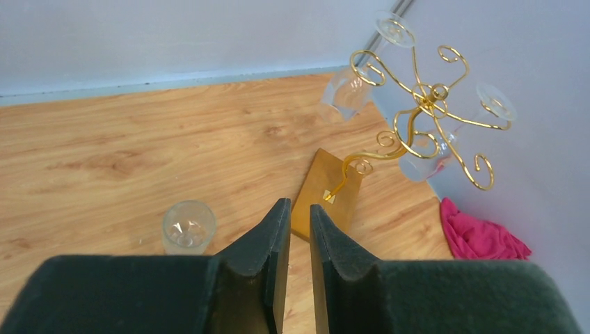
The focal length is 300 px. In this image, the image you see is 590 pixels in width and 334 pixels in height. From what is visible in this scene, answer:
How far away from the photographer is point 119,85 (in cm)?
58.9

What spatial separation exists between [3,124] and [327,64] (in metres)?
0.73

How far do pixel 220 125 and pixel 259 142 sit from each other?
8.8 centimetres

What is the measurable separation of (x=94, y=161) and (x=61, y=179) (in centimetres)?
5.3

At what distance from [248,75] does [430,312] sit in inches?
29.98

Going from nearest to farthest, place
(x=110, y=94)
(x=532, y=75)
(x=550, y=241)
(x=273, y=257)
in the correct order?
(x=273, y=257), (x=110, y=94), (x=532, y=75), (x=550, y=241)

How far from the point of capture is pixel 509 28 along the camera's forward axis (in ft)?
2.05

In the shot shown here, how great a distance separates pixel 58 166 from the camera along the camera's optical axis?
47.0cm

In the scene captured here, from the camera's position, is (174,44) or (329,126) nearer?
(174,44)

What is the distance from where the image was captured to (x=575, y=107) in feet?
1.89

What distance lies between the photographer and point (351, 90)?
460mm

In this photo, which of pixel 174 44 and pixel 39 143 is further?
pixel 174 44

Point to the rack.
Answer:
(426, 93)

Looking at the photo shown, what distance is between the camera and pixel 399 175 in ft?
2.52

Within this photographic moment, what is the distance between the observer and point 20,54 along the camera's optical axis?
458 mm

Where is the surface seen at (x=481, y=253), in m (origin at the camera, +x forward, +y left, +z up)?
(0.687, -0.419, -0.193)

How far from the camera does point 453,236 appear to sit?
0.72 metres

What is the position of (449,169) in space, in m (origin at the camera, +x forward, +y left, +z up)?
(0.816, -0.406, 0.002)
